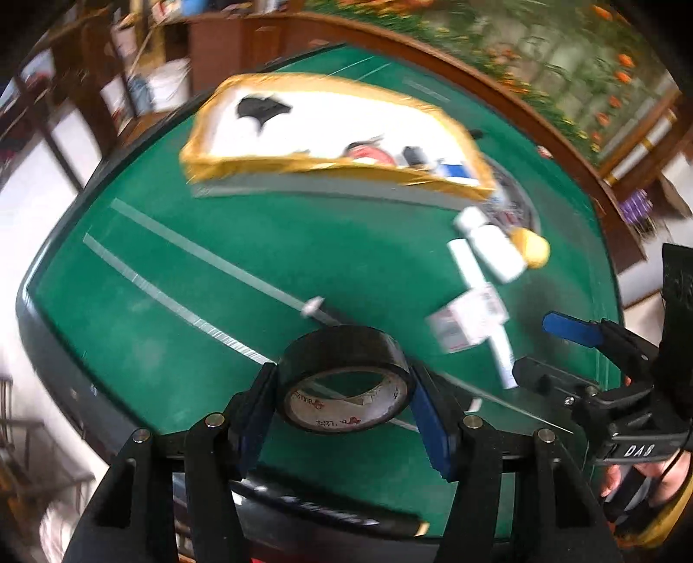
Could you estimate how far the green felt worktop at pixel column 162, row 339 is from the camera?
15.0 cm
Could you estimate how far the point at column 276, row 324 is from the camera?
17.3 cm
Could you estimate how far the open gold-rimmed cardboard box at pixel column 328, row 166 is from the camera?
17.8 cm
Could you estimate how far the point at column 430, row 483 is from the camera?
15.3 cm
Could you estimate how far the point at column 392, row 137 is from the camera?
27.0 cm
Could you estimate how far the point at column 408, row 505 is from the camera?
14.4 cm
